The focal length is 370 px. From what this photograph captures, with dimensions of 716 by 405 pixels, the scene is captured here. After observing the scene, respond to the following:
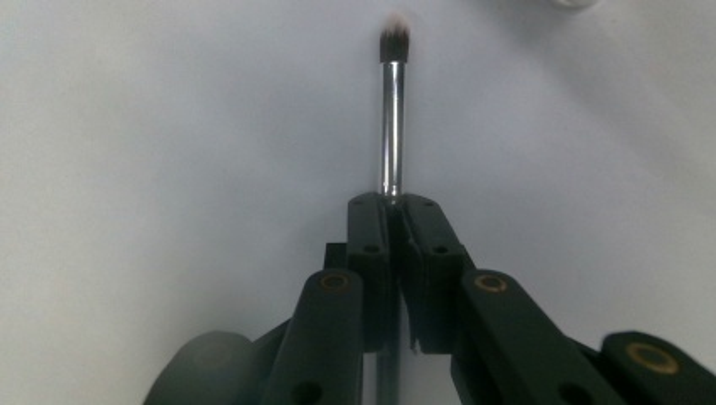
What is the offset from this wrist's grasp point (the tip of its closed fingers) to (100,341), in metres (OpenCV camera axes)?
(-0.091, 0.039, 0.005)

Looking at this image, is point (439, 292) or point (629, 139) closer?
point (439, 292)

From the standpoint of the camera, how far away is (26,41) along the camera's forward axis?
0.327 feet

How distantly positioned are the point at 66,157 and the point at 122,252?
31mm

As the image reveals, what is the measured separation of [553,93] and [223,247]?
0.103m

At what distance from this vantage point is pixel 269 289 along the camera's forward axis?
11.2 centimetres

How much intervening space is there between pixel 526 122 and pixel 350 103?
0.049 meters

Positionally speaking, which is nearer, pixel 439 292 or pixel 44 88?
pixel 439 292

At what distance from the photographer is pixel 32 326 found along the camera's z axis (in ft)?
0.382

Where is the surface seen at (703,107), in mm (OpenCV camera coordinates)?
(94, -26, 99)

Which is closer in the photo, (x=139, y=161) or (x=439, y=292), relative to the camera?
(x=439, y=292)

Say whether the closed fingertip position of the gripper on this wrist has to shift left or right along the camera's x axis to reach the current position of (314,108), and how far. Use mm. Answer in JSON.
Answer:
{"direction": "left", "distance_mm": 21}

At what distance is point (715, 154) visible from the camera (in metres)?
0.102

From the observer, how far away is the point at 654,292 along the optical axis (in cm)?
10.9

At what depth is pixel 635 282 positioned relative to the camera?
0.109 meters

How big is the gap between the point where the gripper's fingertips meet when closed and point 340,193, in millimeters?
18

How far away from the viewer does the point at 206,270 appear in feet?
0.366

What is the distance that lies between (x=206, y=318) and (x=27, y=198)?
0.208 ft

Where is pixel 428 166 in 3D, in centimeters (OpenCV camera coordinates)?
(2.0, -1.0, 10.3)

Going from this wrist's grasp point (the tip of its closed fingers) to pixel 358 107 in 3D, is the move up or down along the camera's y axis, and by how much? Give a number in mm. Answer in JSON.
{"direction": "up", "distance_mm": 33}

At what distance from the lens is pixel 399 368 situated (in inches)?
4.02

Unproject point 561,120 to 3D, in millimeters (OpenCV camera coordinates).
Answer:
(56, -22, 101)

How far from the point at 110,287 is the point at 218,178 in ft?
0.165

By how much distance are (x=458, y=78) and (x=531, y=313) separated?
0.066 meters

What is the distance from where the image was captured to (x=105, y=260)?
0.112m
